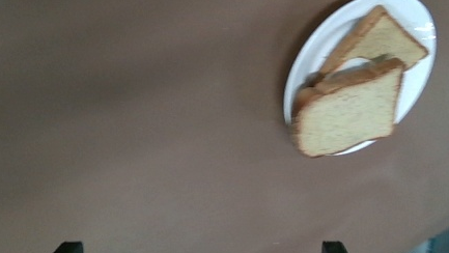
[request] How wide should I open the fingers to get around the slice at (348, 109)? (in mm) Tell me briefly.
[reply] The real-world width of the slice at (348, 109) is close to 138 mm.
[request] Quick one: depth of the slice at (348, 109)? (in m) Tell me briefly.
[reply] Seen from the camera, the slice at (348, 109) lies at a depth of 0.472 m.
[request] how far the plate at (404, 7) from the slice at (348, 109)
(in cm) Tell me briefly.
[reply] The straight-line distance between the plate at (404, 7) and the slice at (348, 109) is 13.7 cm.
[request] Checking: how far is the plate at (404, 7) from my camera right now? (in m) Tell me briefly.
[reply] The camera is separated from the plate at (404, 7) by 0.472 m.
